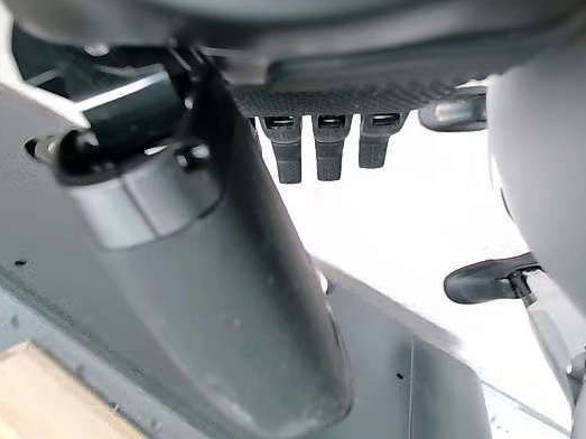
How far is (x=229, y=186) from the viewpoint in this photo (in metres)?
0.062

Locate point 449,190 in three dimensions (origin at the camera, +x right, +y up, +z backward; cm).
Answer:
(27.2, 5.0, -59.3)

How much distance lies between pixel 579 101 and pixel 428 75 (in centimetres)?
6.7

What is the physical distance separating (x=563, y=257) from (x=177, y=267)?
135 millimetres

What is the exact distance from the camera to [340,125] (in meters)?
0.136

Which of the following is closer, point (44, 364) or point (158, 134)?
point (158, 134)

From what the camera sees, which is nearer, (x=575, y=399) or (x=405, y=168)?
(x=575, y=399)

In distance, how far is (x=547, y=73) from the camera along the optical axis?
105mm

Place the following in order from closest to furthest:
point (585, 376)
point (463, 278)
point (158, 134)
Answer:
point (158, 134) < point (585, 376) < point (463, 278)

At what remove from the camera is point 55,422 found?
32.9cm

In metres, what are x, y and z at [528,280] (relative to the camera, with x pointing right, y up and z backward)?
(0.371, -0.096, -0.540)

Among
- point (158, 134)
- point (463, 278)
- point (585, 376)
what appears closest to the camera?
point (158, 134)

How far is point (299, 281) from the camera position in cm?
8.1

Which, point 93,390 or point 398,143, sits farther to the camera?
point 398,143

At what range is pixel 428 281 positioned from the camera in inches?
25.05

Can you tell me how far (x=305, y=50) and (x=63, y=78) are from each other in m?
0.041

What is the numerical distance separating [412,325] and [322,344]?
2.046ft

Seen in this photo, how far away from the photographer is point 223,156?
2.41 inches

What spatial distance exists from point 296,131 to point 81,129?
0.296 ft

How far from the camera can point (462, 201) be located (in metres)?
0.591

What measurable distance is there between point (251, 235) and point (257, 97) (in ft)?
0.107

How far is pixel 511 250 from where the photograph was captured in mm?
586

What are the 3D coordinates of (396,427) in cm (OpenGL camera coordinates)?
(12.6, -25.6, -41.8)
